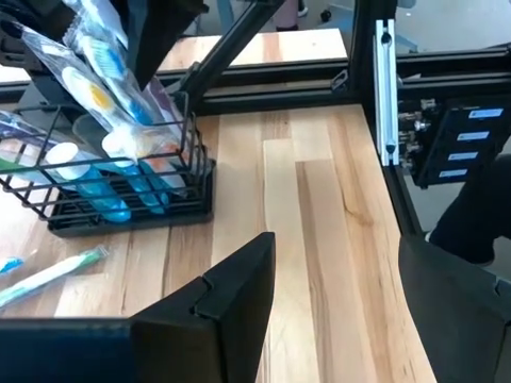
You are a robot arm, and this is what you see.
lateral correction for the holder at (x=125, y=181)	left
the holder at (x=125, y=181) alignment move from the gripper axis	164 millimetres left; 33 millimetres down
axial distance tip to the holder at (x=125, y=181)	179 millimetres
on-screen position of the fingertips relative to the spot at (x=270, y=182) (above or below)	below
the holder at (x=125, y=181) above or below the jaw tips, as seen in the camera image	above
